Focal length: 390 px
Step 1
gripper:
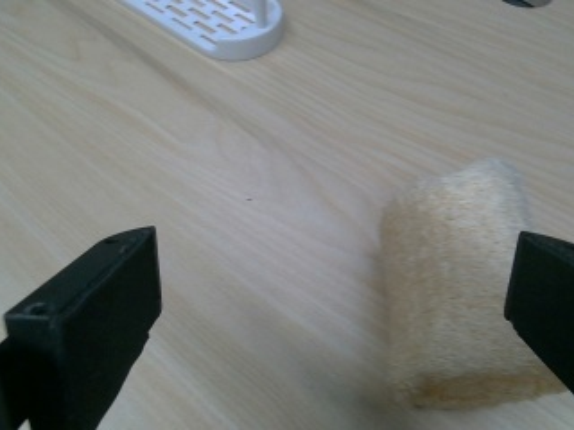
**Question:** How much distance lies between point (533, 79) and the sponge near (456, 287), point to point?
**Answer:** 0.210 metres

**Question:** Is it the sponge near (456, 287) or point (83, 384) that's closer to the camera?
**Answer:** point (83, 384)

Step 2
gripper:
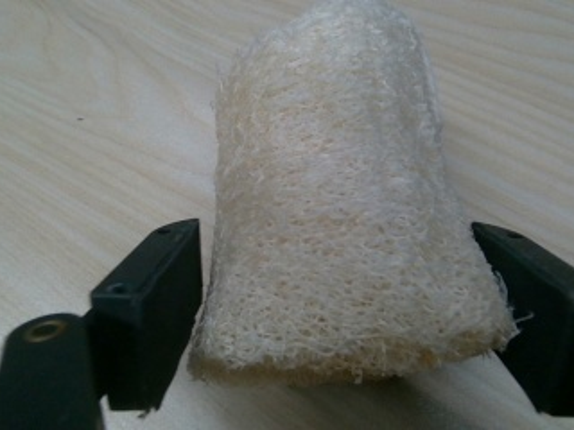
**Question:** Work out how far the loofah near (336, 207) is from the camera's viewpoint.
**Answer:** 0.068 metres

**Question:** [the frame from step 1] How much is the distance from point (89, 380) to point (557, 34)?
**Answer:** 0.360 metres

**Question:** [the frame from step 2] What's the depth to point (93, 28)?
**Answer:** 0.172 metres

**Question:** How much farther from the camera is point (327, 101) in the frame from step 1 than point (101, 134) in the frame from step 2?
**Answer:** 0.100 metres

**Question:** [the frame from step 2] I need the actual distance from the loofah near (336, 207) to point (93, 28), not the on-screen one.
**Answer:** 0.162 metres

